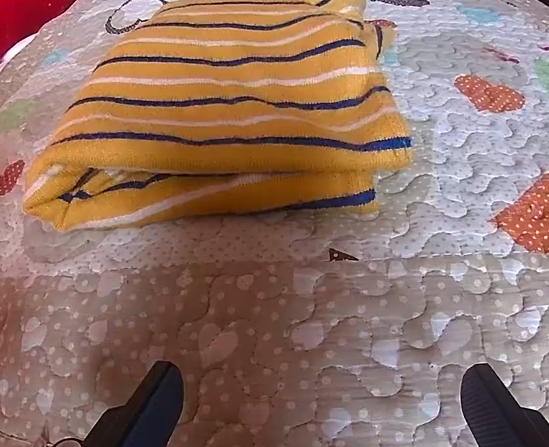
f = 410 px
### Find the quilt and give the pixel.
(461, 316)

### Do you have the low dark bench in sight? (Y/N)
N.

